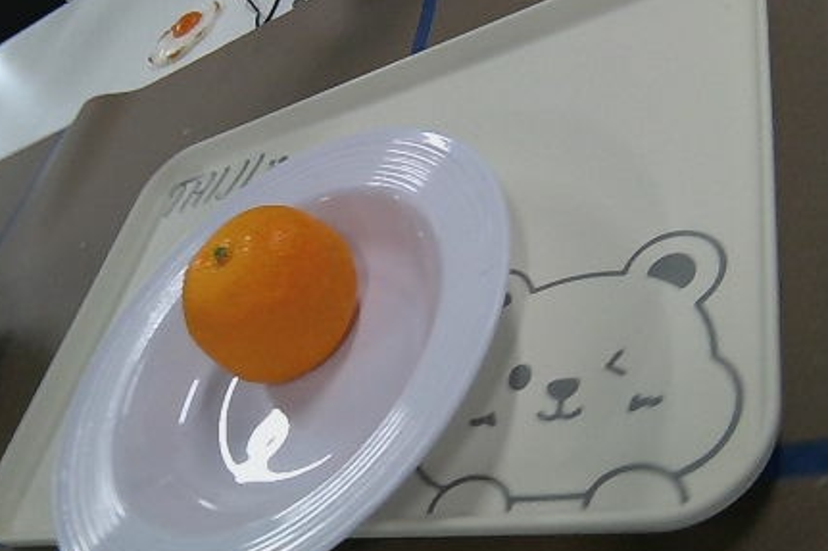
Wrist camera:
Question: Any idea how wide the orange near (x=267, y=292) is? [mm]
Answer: approx. 74 millimetres

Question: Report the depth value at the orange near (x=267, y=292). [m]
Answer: approx. 0.35 metres

